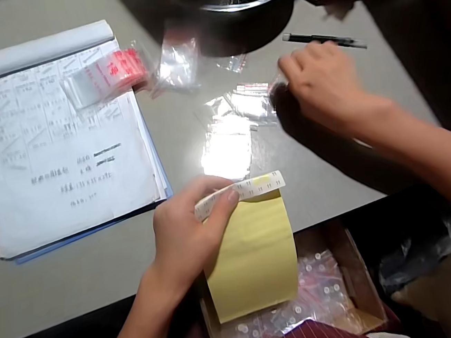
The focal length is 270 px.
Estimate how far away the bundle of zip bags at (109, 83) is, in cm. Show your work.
Edge pixels: (68, 99), (141, 60)
Real size parallel to the image plane ~ 12.4 cm
Size in the image = sqrt((141 - 68)**2 + (99 - 60)**2) = 83 px
Depth = focal length * real size / size in the image = 270 * 12.4 / 83 = 40.3 cm
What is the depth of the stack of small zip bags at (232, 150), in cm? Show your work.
Edge pixels: (235, 115), (223, 177)
Real size parallel to the image plane ~ 9.2 cm
Size in the image = sqrt((235 - 223)**2 + (177 - 115)**2) = 63 px
Depth = focal length * real size / size in the image = 270 * 9.2 / 63 = 39.4 cm
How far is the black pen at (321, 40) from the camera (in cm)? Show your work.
Edge pixels: (282, 36), (365, 44)
Real size parallel to the image plane ~ 13.9 cm
Size in the image = sqrt((365 - 282)**2 + (44 - 36)**2) = 83 px
Depth = focal length * real size / size in the image = 270 * 13.9 / 83 = 45.2 cm
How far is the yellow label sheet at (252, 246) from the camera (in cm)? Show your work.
Edge pixels: (236, 182), (258, 310)
Real size parallel to the image plane ~ 17.4 cm
Size in the image = sqrt((258 - 236)**2 + (310 - 182)**2) = 130 px
Depth = focal length * real size / size in the image = 270 * 17.4 / 130 = 36.1 cm
